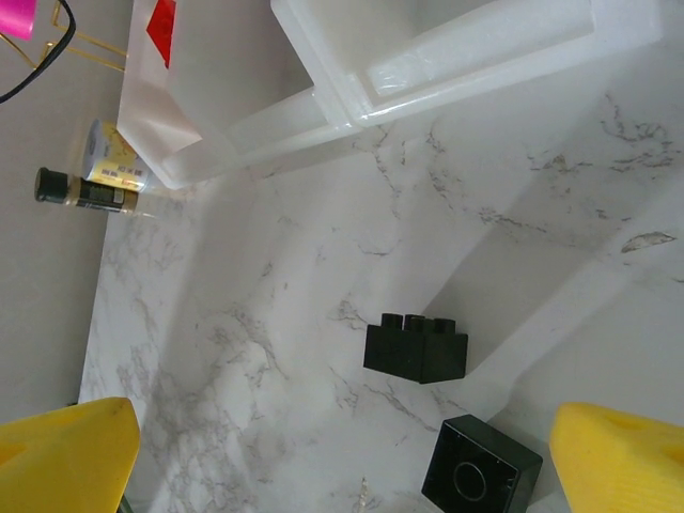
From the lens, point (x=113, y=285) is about 57.5 cm away.
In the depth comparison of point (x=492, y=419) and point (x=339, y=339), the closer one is point (x=492, y=419).
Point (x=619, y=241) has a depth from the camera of 14.4 cm.
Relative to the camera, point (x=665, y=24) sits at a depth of 14.2 cm.
